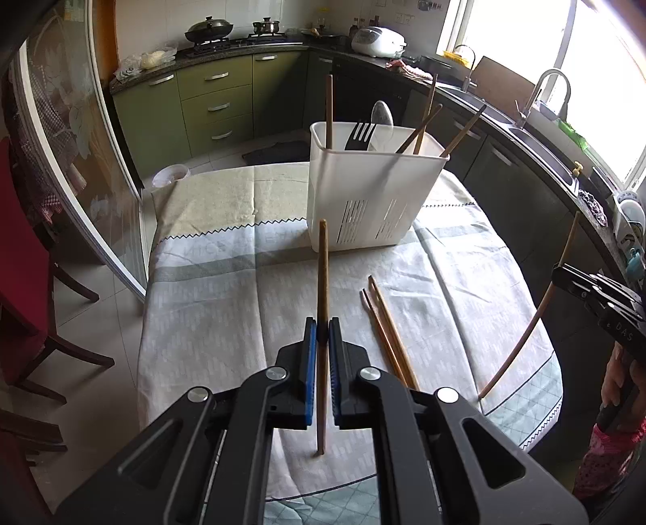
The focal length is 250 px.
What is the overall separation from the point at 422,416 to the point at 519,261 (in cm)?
102.3

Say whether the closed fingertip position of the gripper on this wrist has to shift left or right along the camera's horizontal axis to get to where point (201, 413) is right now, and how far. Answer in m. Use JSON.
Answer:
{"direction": "left", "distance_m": 0.035}

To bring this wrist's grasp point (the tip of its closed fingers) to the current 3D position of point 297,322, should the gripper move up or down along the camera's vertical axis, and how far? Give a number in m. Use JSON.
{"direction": "down", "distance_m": 0.030}

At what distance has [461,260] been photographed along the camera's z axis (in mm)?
352

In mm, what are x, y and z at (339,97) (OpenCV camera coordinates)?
(111, -989, 1225)

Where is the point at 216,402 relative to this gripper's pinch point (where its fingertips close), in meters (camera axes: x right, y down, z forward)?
(-0.035, 0.011, -0.062)

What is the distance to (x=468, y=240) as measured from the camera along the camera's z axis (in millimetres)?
381

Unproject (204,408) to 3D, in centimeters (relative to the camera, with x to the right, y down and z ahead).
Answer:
(-3.5, 4.3, 5.9)

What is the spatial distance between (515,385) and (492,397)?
5.3 cm

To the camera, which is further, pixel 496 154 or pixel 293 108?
pixel 293 108

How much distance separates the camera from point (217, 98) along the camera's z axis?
119.3 cm

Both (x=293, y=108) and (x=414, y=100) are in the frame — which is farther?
(x=293, y=108)

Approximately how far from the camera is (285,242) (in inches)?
13.19

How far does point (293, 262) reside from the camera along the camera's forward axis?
319mm

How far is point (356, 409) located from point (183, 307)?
0.871 ft

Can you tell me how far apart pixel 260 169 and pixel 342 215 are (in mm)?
235

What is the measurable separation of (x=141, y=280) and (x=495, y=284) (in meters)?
1.19

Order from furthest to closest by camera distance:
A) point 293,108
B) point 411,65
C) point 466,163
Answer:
1. point 293,108
2. point 411,65
3. point 466,163

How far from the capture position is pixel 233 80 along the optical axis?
3.770 ft

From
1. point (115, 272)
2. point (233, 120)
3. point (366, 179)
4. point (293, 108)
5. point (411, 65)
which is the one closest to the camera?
point (366, 179)

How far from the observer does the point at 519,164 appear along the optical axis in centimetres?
60.6

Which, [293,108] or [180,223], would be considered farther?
[293,108]

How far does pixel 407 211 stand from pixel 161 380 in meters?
0.35

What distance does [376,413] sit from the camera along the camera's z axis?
66 mm

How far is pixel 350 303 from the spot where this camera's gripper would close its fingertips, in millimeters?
168

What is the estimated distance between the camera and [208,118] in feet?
4.20

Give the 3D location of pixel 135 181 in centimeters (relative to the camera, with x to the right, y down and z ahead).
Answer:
(-122.3, -54.7, 123.6)
